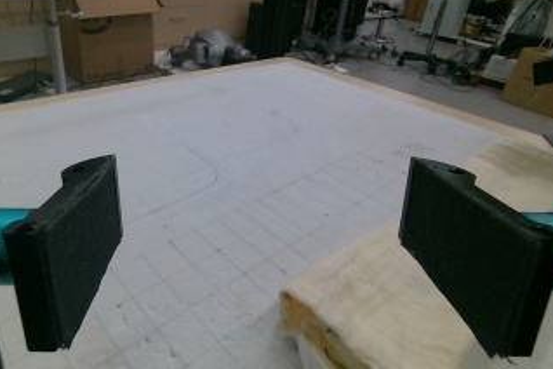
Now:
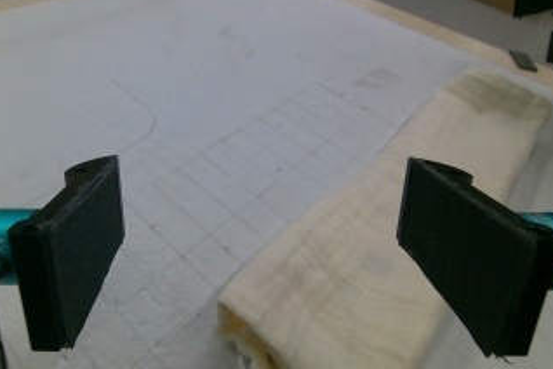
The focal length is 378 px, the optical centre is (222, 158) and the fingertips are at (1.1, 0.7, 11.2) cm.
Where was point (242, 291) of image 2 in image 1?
[301, 283]
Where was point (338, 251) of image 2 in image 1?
[384, 271]
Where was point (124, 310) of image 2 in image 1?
[196, 310]
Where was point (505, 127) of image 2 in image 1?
[540, 188]
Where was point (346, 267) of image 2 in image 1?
[393, 285]
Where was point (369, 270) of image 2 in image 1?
[414, 289]
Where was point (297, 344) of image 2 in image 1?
[351, 329]
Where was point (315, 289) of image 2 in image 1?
[365, 299]
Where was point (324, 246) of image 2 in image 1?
[371, 266]
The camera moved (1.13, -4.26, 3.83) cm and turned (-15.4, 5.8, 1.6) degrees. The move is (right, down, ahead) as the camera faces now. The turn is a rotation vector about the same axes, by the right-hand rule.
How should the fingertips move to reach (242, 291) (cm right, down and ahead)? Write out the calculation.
In image 1: (301, 283)
Lens distortion: small
With the camera's turn undone = (301, 283) rotated by (15.4, -5.8, -1.6) degrees = (261, 174)
Shift in y = 174 - 291 = -117 px
Pixels from centre = 174 - 158 = 16 px
Depth = (focal length * move down - pixels from centre * move ahead) / shift = (378 * (-4.26) - 16 * 3.83) / (-117) = (-1610.28 - 61.28) / (-117) = -1671.56 / (-117) = 14.3 cm
Right of the camera = (x - centre x) * depth / focal length = (242 - 222) * 14.3 / 378 = 0.8 cm
Down from the camera = (y - centre y) * depth / focal length = (291 - 158) * 14.3 / 378 = 5.0 cm
From the fingertips = (right, down, depth) - fingertips = (0.8, 5.0, 14.3) - (1.1, 0.7, 11.2) = (-0.3, 4.3, 3.1) cm
Between the fingers? no
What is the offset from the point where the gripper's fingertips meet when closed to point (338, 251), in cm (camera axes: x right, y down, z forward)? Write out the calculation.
In image 1: (384, 271)
Lens distortion: small
With the camera's turn undone = (384, 271) rotated by (15.4, -5.8, -1.6) degrees = (336, 160)
Shift in y = 160 - 251 = -91 px
Pixels from centre = 160 - 158 = 2 px
Depth = (focal length * move down - pixels from centre * move ahead) / shift = (378 * (-4.26) - 2 * 3.83) / (-91) = (-1610.28 - 7.66) / (-91) = -1617.94 / (-91) = 17.8 cm
Right of the camera = (x - centre x) * depth / focal length = (338 - 222) * 17.8 / 378 = 5.5 cm
Down from the camera = (y - centre y) * depth / focal length = (251 - 158) * 17.8 / 378 = 4.4 cm
From the fingertips = (right, down, depth) - fingertips = (5.5, 4.4, 17.8) - (1.1, 0.7, 11.2) = (4.4, 3.7, 6.6) cm
Between the fingers? no
